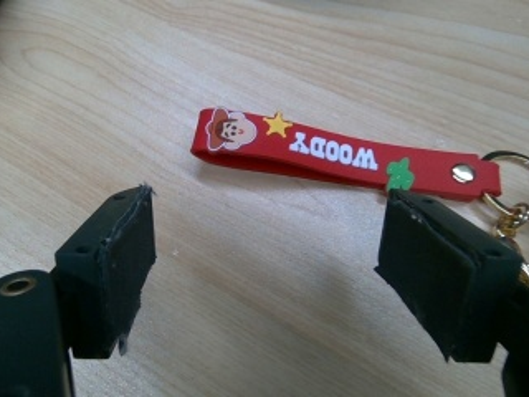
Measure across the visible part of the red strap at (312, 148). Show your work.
Physical span ≈ 10.6 cm
Edge pixels: (197, 131), (498, 176)
Span in the image = √((498 - 197)² + (176 - 131)²) = 304 px
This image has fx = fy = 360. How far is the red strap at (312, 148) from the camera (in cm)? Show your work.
Distance = focal length × physical span / span in the image = 360 × 10.6 / 304 = 12.6 cm
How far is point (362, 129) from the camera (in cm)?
14.1
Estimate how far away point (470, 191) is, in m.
0.123
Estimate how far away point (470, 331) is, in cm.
6.7
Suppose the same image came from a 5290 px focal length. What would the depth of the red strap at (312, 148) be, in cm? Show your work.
Distance = focal length × physical span / span in the image = 5290 × 10.6 / 304 = 184.5 cm
